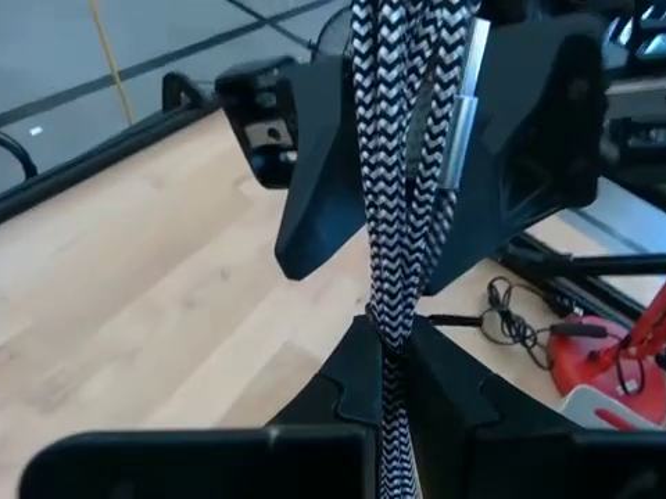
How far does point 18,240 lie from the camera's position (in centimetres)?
45.3

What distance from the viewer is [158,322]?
0.439 metres

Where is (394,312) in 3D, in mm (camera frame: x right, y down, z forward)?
(13, 13, 92)

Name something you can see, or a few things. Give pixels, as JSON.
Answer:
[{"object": "cable", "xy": [397, 167]}]

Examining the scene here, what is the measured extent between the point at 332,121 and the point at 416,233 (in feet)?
0.228

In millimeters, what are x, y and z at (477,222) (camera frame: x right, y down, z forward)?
(38, -7, 116)

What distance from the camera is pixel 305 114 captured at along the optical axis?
15.3cm

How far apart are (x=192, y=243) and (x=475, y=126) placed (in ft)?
1.434

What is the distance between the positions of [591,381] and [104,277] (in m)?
0.533

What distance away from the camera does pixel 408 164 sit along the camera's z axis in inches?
3.56

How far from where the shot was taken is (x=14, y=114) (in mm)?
1703

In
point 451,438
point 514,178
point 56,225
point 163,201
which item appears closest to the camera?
point 451,438

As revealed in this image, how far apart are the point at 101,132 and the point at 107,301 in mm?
1575

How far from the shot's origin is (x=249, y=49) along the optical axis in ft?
8.106

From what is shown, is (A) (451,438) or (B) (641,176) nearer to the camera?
(A) (451,438)

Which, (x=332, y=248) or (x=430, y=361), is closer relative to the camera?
(x=430, y=361)

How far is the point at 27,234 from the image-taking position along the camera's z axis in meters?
0.459

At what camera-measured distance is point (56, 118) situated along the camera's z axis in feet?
5.727
